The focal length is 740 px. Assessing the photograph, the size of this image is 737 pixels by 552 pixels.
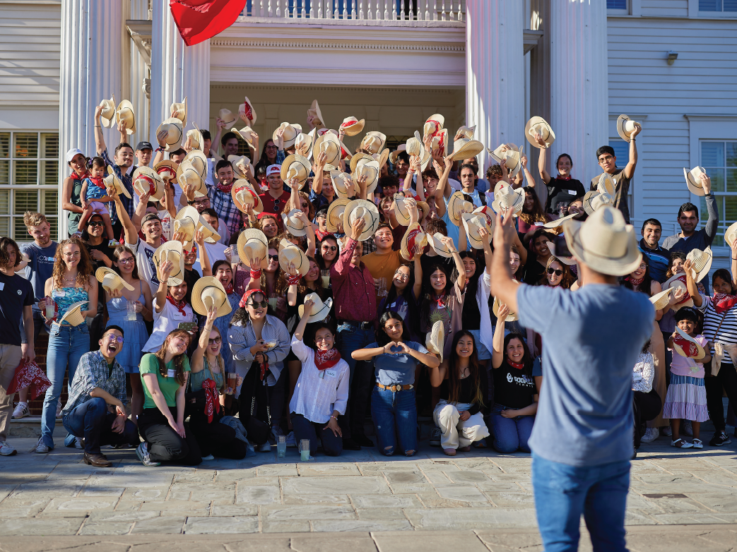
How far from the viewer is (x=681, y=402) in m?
6.85

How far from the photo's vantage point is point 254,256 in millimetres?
6382

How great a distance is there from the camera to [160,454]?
572 cm

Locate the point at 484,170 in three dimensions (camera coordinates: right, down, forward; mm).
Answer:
(1506, -1373, 9634)

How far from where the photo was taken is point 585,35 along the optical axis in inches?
396

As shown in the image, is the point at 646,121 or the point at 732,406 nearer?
the point at 732,406

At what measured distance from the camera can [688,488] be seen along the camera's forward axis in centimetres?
532

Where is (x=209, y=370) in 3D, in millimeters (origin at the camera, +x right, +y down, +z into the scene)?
(-1324, 785, 6156)

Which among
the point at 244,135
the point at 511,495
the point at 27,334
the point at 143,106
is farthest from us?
the point at 143,106

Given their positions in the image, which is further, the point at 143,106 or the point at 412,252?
the point at 143,106

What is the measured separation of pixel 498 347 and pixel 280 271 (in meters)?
2.05

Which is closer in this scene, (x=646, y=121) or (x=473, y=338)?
(x=473, y=338)

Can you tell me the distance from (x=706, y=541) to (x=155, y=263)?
455 centimetres

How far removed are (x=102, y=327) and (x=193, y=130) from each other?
259 cm

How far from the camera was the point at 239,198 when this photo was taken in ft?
22.9

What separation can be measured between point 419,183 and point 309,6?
504 cm

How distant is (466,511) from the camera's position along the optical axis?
4697 millimetres

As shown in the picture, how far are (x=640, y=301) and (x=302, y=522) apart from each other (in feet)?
8.35

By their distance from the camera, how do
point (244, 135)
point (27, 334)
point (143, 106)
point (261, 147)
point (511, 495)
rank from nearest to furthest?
point (511, 495), point (27, 334), point (244, 135), point (143, 106), point (261, 147)

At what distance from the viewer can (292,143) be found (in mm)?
8801

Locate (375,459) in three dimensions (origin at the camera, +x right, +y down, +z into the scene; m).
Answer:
(0.06, 1.52, 6.13)

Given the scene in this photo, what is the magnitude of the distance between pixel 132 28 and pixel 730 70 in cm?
944

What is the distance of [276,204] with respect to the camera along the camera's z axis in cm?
788
